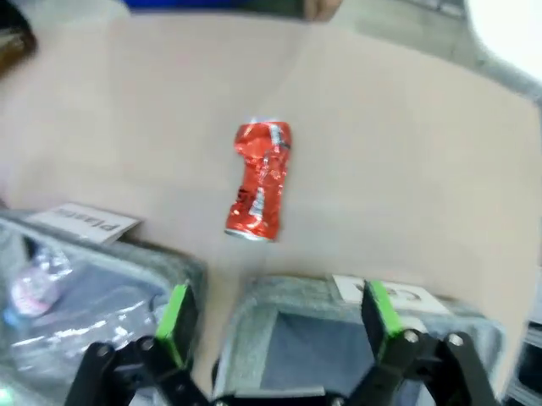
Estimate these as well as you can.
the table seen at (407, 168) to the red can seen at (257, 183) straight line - 177 mm
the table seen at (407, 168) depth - 332 mm
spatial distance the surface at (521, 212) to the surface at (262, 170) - 357 mm
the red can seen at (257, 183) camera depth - 298 mm
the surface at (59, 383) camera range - 296 mm
